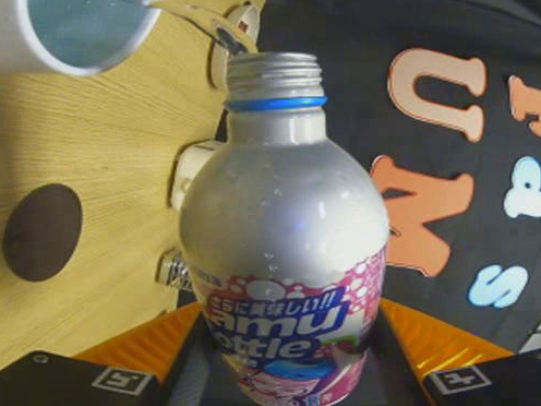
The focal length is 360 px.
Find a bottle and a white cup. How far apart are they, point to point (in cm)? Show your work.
Bottle: at (286, 221), depth ≈ 8.7 cm
White cup: at (19, 2), depth ≈ 6.1 cm
Gap in the image plane ≈ 9.4 cm
Depth gap = 8.7 - 6.1 = 2.6 cm
Straight-line distance = √(gap in the image plane² + depth gap²) = √(9.4² + 2.6²) = 9.8 cm
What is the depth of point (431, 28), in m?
0.77
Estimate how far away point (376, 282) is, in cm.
10.5
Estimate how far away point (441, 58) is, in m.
0.79
